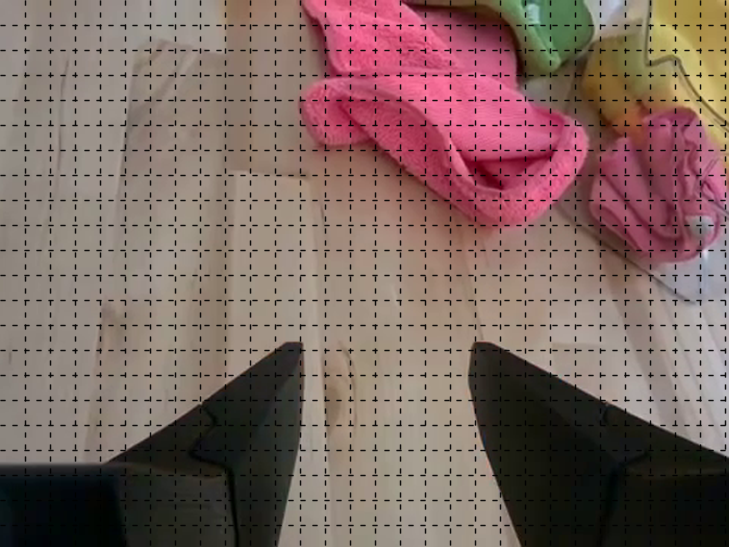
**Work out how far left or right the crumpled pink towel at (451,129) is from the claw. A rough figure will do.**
Right: 46 millimetres

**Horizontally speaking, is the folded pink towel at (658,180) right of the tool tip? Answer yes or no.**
Yes

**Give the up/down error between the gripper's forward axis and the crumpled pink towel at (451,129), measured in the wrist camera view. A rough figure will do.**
Up: 36 millimetres

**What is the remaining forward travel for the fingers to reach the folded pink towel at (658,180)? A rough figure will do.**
227 millimetres

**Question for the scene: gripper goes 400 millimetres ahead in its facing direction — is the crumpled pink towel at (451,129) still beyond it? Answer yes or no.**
No

